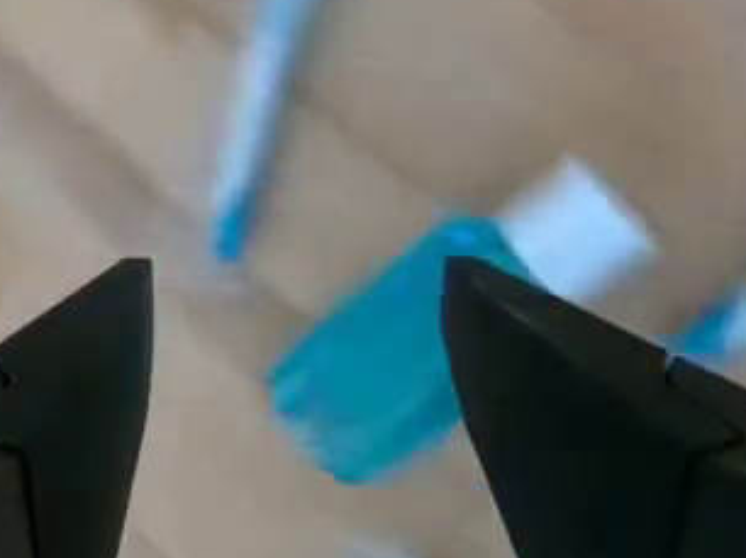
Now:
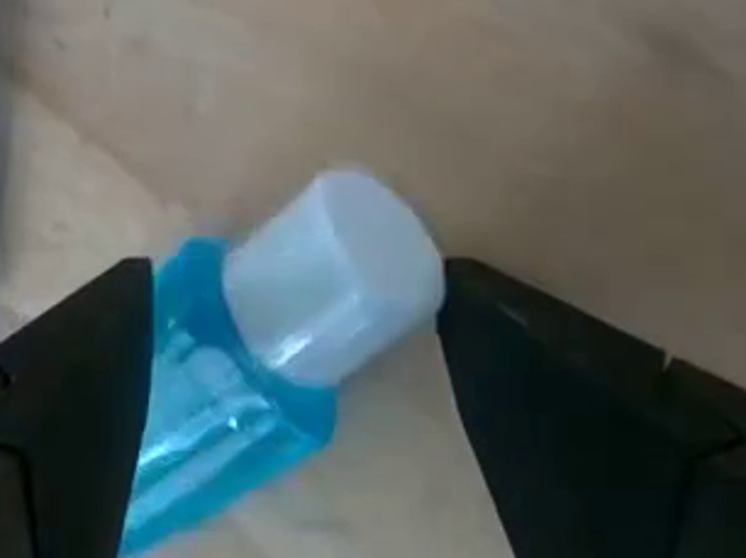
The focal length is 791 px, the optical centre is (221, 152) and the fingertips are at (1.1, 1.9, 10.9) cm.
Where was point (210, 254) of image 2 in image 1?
[482, 226]
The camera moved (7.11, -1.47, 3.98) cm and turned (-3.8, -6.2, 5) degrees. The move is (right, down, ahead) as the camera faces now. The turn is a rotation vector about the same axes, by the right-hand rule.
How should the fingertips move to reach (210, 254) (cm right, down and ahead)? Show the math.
In image 1: (482, 226)
Lens distortion: small
Without the rotation = (482, 226) rotated by (3.8, 6.2, -5) degrees = (583, 148)
Parallax in x = 583 − 210 = 373 px
Pixels from centre = 583 − 221 = 362 px
Depth = (focal length × move right − pixels from centre × move ahead) / parallax = (791 × 7.11 − 362 × 3.98) / 373 = (5624.01 − 1440.76) / 373 = 4183.25 / 373 = 11.2 cm
Right of the camera = (x − centre x) × depth / focal length = (210 − 221) × 11.2 / 791 = -0.2 cm
Down from the camera = (y − centre y) × depth / focal length = (254 − 152) × 11.2 / 791 = 1.4 cm
From the fingertips = (right, down, depth) − fingertips = (-0.2, 1.4, 11.2) − (1.1, 1.9, 10.9) = (-1.3, -0.5, 0.3) cm
If I closed now, would that point be between the fingertips? yes
